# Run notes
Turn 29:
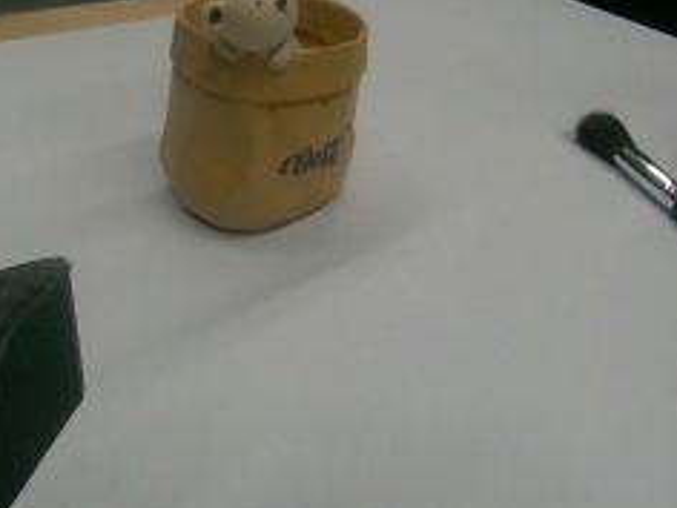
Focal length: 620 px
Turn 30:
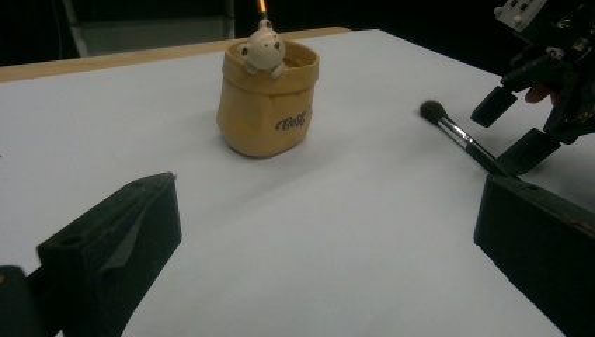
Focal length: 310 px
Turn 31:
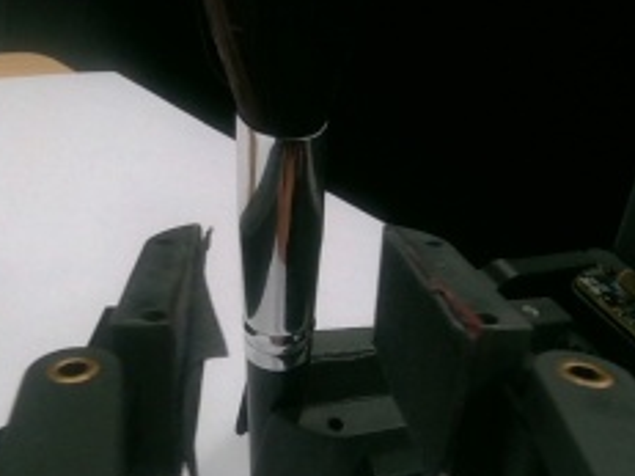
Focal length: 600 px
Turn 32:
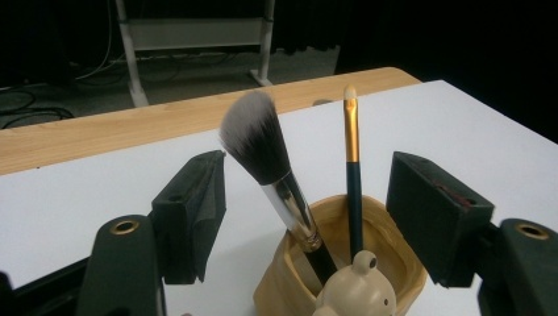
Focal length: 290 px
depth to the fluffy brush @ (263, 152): 4.4 inches
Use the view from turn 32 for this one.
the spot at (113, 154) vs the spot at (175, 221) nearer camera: the spot at (175, 221)
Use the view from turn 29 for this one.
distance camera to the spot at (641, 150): 14.4 inches
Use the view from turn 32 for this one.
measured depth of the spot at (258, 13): 63.0 inches
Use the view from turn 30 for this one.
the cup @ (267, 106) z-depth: 9.0 inches
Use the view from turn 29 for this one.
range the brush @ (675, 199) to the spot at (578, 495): 7.2 inches
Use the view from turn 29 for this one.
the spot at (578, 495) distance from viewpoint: 7.3 inches
